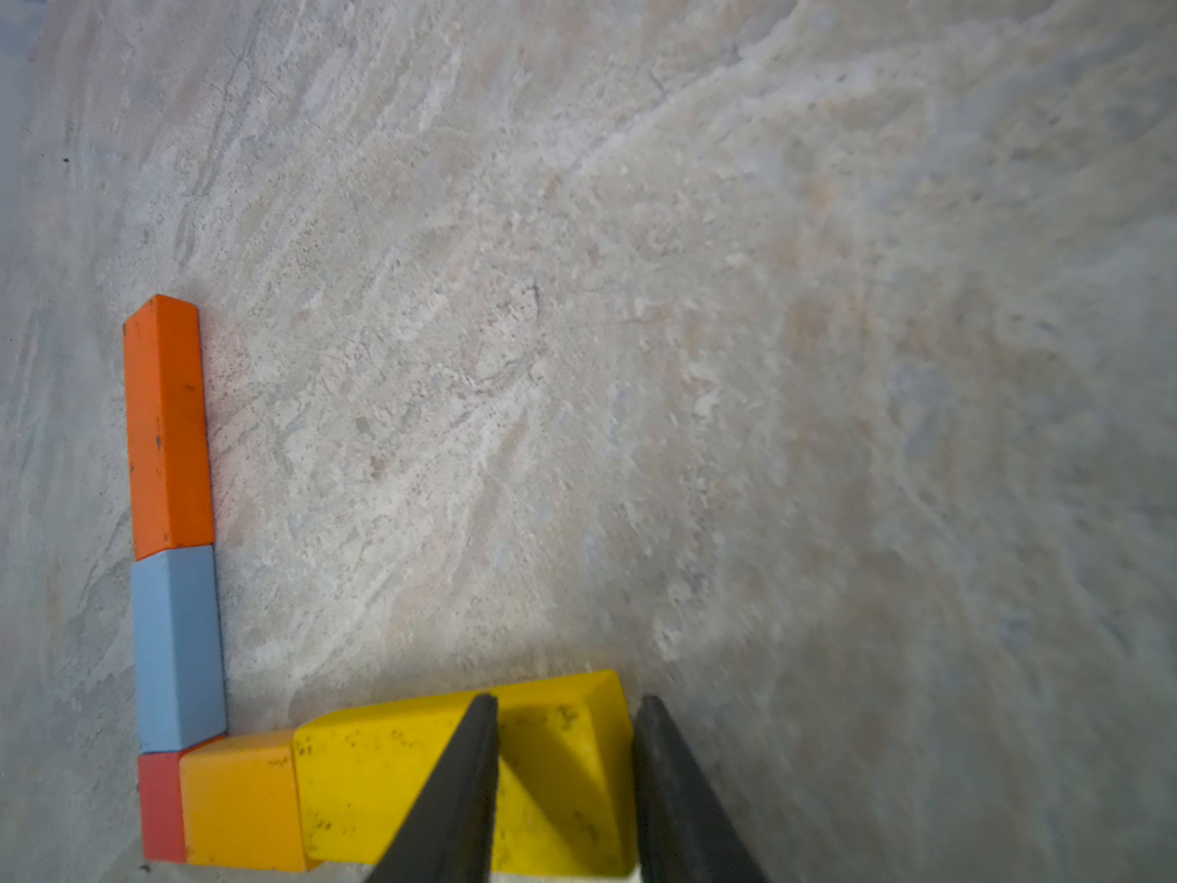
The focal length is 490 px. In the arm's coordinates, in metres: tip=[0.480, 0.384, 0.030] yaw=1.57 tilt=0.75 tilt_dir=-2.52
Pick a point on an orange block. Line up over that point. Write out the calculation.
Orange block: at (169, 458)
Spot straight below the gripper: (575, 723)
Gap right in the image ≈ -0.159 m
Gap up in the image ≈ 0.053 m
Image right, in the arm's axes = (cos(yaw), sin(yaw)) = (cos(1.57), sin(1.57)) = (0.001, 1.000)
Image up, in the arm's axes = (-sin(yaw), cos(yaw)) = (-1.000, 0.001)
Move = gap right · image right + gap up · image up = -0.159 · (0.001, 1.000) + 0.053 · (-1.000, 0.001) = (-0.053, -0.159) m
New position = tip + move = (0.480, 0.384) + (-0.053, -0.159) = (0.427, 0.225) m
Distance to move = √((-0.053)² + (-0.159)²) = 0.168 m
Lined up to begin with (within 0.02 m)? 0.168 ≥ 0.02, so no
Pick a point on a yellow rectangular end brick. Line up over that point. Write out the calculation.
Yellow rectangular end brick: at (237, 774)
Spot straight below the gripper: (575, 723)
Gap right in the image ≈ -0.106 m
Gap up in the image ≈ -0.033 m
Image right, in the arm's axes = (cos(yaw), sin(yaw)) = (cos(1.57), sin(1.57)) = (0.001, 1.000)
Image up, in the arm's axes = (-sin(yaw), cos(yaw)) = (-1.000, 0.001)
Move = gap right · image right + gap up · image up = -0.106 · (0.001, 1.000) + (-0.033) · (-1.000, 0.001) = (0.033, -0.106) m
New position = tip + move = (0.480, 0.384) + (0.033, -0.106) = (0.513, 0.278) m
Distance to move = √(0.033² + (-0.106)²) = 0.111 m
Lined up to begin with (within 0.02 m)? 0.111 ≥ 0.02, so no
